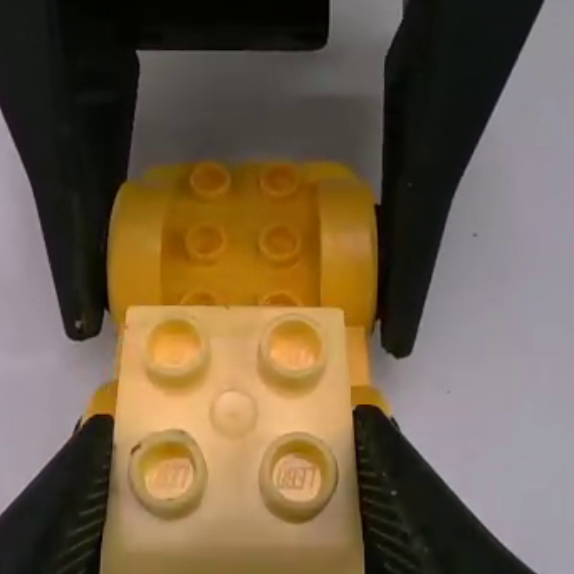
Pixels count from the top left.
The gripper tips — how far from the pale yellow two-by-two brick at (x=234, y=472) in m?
0.014 metres

